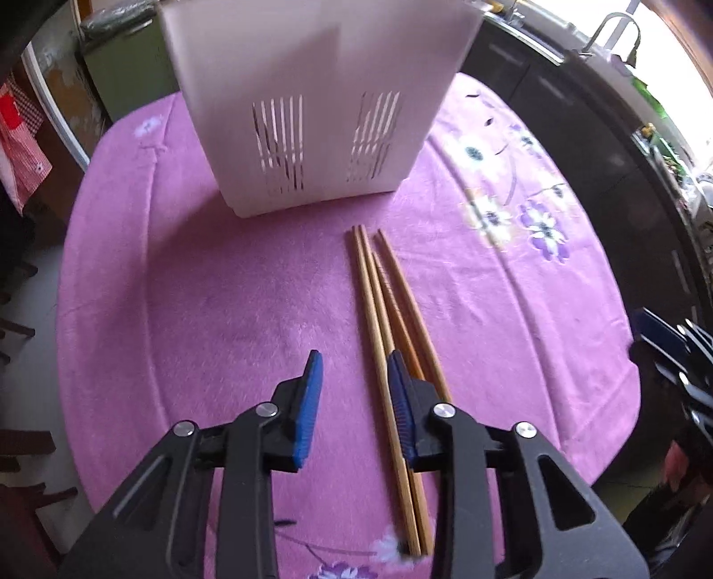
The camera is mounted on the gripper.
range to the surface at <456, 426> (cm) = 7
range to the surface at <125, 286> (cm) = 15
range to the surface at <466, 91> (cm) = 30
range to the surface at <348, 234> (cm) = 19
range to the surface at <469, 334> (cm) = 18
